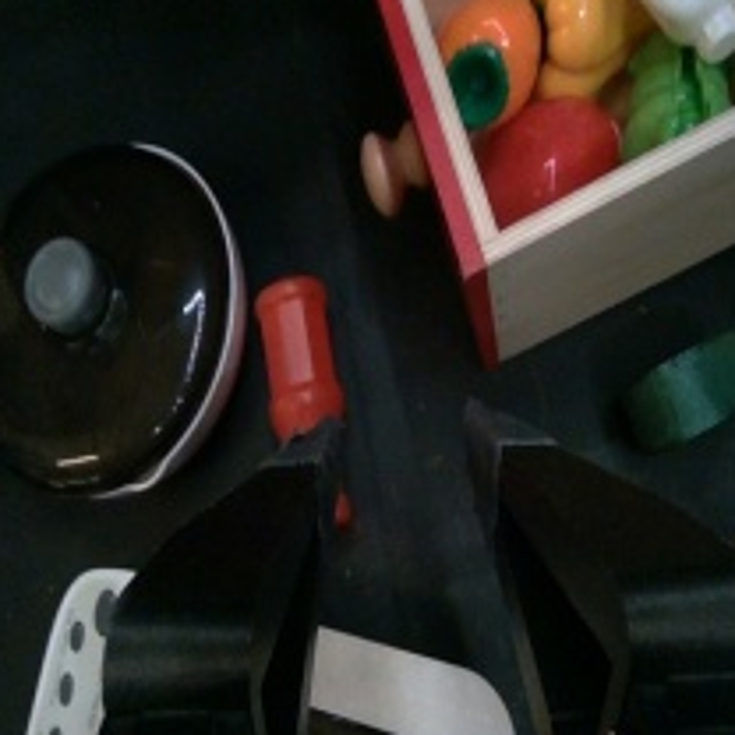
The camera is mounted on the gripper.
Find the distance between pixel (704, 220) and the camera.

7.3 in

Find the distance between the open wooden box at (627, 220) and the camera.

6.4 in

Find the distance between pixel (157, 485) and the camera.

10.0 in

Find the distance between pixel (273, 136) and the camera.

11.1 in

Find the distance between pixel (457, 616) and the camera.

8.7 in

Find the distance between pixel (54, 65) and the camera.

12.5 in

